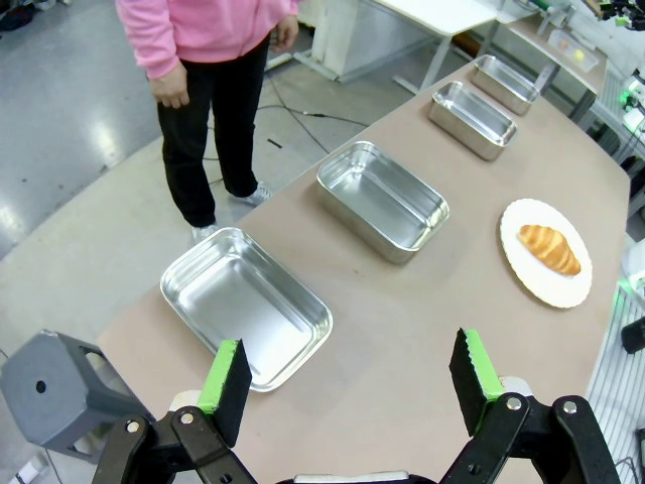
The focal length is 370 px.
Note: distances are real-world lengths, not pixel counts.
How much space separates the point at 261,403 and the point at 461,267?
1.162 ft

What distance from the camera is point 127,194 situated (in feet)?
5.143

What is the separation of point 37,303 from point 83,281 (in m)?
0.253

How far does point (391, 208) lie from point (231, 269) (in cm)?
26.7

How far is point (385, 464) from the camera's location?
38.1 centimetres

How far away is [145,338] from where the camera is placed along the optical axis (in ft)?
1.326

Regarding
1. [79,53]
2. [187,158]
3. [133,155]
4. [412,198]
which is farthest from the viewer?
[79,53]

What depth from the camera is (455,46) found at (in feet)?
9.308

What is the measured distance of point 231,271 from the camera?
1.536ft

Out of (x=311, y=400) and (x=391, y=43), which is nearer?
(x=311, y=400)

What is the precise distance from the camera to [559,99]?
8.958ft

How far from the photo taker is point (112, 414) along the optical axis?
0.815 m

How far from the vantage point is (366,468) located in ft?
1.232

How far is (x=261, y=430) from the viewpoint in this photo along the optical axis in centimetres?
38.2

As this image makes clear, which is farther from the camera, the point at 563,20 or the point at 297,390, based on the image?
the point at 563,20

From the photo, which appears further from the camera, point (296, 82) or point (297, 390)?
point (296, 82)

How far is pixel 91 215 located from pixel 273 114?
111.3cm

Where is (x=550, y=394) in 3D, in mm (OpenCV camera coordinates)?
(351, 226, 453)

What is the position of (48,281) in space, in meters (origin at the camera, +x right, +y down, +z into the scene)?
(-1.207, 0.152, 1.291)

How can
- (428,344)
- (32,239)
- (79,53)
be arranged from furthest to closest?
1. (79,53)
2. (32,239)
3. (428,344)

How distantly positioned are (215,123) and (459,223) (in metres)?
0.957

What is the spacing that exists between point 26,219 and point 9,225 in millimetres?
117

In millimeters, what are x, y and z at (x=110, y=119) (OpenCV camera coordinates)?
(-1229, -741, 1783)
